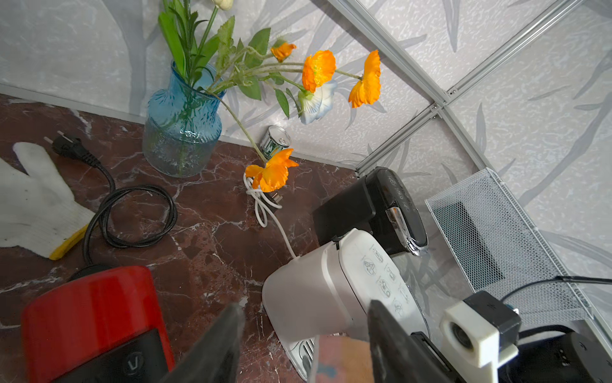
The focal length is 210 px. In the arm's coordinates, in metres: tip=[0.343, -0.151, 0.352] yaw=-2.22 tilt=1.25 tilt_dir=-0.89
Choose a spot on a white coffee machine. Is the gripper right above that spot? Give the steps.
White coffee machine: at (331, 284)
Where the gripper would land: (166, 362)
Gap right in the image ≈ 0.155 m
Gap up in the image ≈ 0.080 m
Image right, in the arm's axes = (cos(yaw), sin(yaw)) = (cos(-2.22), sin(-2.22)) = (-0.605, -0.797)
Image up, in the arm's axes = (-sin(yaw), cos(yaw)) = (0.797, -0.605)
Move = gap right * image right + gap up * image up = 0.155 * (-0.605, -0.797) + 0.080 * (0.797, -0.605) = (-0.030, -0.172) m
Target = tip + move = (0.343, -0.151) + (-0.030, -0.172) = (0.313, -0.323) m
Length of the move = sqrt((-0.030)^2 + (-0.172)^2) = 0.175 m
Lined up (within 0.02 m)? 0.175 >= 0.02, so no
